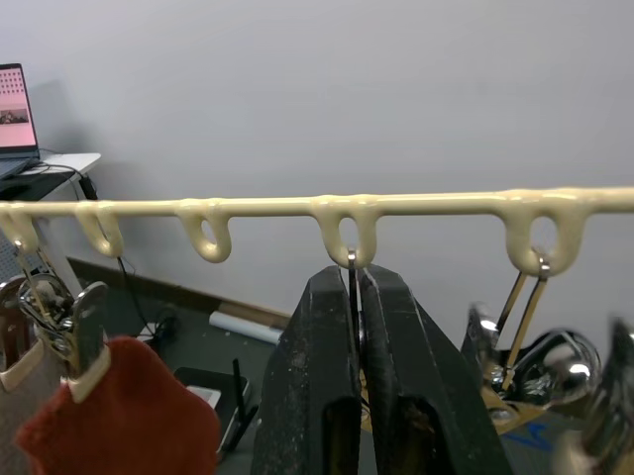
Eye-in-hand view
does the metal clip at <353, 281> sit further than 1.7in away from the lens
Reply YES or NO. YES
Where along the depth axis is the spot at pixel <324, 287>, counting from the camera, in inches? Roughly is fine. 3in
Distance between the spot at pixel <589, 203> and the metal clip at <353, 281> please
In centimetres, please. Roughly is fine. 6cm
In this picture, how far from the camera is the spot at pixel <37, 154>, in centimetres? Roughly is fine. 99cm
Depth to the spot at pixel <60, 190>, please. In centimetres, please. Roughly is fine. 90cm
